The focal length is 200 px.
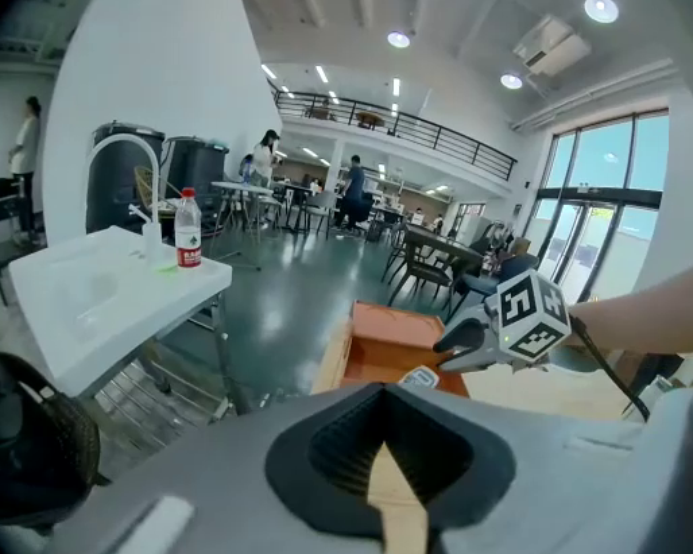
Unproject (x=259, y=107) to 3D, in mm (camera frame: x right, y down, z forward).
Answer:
(-1599, -2919, 2905)

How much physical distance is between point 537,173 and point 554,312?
610.7 cm

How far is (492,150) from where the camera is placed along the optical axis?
4.404 meters

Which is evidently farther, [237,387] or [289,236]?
[289,236]

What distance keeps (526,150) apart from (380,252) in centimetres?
534.7

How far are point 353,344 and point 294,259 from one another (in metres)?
1.878

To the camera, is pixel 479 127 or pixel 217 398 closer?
pixel 217 398

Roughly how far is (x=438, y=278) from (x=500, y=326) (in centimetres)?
142.3

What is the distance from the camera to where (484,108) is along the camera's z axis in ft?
13.443

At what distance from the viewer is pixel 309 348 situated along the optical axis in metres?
1.050

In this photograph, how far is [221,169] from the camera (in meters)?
1.993

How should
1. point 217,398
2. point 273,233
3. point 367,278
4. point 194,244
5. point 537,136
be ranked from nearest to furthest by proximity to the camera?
point 194,244 < point 217,398 < point 367,278 < point 273,233 < point 537,136

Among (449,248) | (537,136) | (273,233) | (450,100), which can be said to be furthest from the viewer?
(450,100)

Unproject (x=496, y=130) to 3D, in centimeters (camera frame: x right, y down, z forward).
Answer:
(420.8, -441.7, 424.0)

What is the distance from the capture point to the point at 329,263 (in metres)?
2.299

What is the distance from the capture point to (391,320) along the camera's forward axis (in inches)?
18.46

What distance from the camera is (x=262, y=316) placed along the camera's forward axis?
3.925ft

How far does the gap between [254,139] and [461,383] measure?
4.343 m

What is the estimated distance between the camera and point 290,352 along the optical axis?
999 mm

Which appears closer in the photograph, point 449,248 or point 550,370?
point 550,370

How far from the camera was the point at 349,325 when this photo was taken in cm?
42.7

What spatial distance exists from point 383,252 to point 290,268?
6.377 ft

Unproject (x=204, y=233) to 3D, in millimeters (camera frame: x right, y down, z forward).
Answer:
(-1564, -470, 2049)
